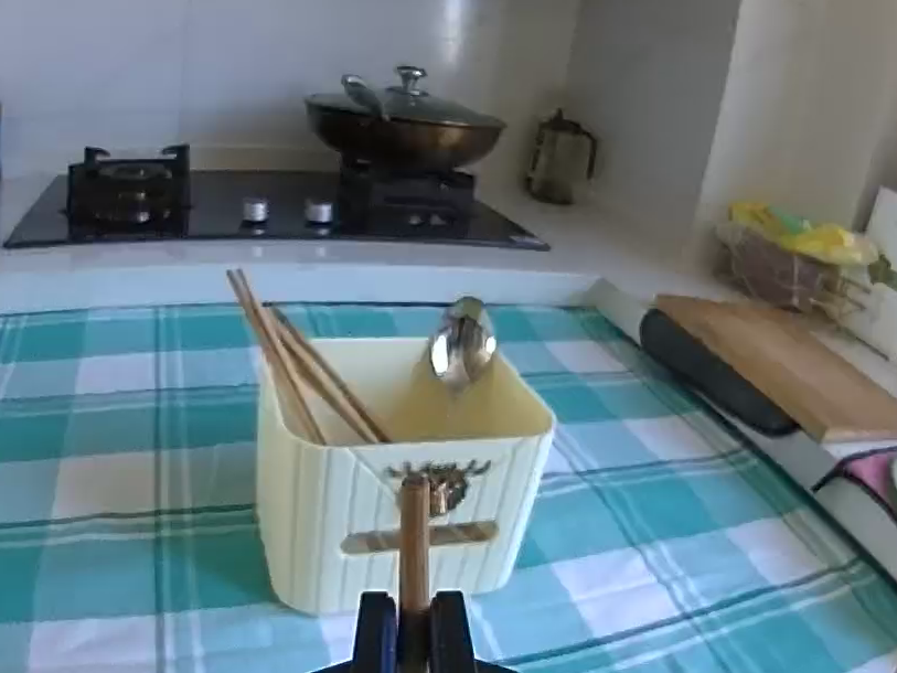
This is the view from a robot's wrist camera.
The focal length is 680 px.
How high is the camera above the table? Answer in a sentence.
The lens's height over the table is 31.3 cm.
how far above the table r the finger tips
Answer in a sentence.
To bring its tips level with the table, the hand must descend 21.3 cm.
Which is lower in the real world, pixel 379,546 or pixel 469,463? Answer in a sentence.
The one that's lower is pixel 379,546.
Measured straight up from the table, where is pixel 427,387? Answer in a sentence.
Pixel 427,387 is 9.0 cm above the table.
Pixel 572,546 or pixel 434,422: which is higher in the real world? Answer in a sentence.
Of pixel 572,546 and pixel 434,422, pixel 434,422 is higher.
